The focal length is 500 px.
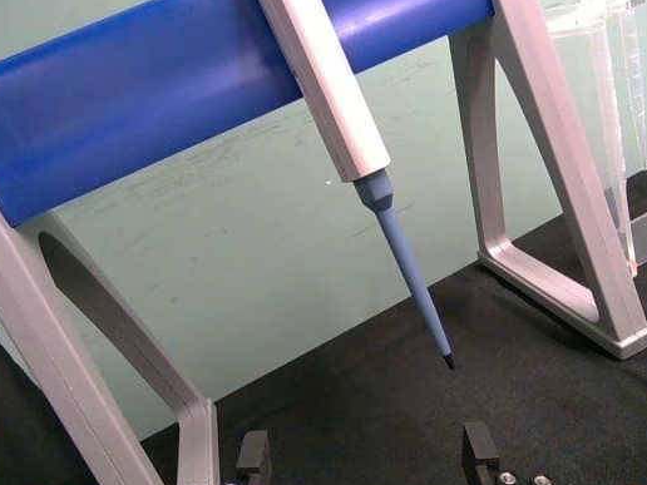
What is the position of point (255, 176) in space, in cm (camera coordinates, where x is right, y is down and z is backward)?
(-9.1, -8.9, -67.1)

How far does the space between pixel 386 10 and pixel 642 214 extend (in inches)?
10.65

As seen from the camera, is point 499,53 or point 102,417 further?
point 499,53

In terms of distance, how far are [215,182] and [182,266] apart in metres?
0.124

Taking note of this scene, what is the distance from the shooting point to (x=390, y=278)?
30.99 inches

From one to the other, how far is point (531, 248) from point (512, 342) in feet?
0.395

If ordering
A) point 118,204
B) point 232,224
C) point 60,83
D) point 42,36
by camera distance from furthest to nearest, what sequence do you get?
point 232,224 > point 118,204 > point 42,36 > point 60,83

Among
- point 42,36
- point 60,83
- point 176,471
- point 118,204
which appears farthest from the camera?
point 118,204

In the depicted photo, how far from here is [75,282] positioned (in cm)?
29.4

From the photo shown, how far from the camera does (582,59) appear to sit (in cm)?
72.5

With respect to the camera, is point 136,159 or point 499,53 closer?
point 136,159

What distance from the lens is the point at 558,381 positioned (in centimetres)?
29.1

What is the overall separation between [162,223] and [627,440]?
0.566 m

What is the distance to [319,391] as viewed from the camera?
1.231 ft

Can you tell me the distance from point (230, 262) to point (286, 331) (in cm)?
14.5

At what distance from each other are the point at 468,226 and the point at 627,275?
20.13 inches

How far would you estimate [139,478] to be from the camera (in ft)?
0.796

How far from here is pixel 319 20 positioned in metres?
0.210

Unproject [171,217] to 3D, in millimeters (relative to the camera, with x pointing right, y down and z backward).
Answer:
(-199, -33, -656)

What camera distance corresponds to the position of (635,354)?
28.2 cm

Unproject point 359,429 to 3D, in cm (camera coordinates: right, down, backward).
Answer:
(2.4, 12.3, -32.4)

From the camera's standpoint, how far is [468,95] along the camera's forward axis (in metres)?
0.322
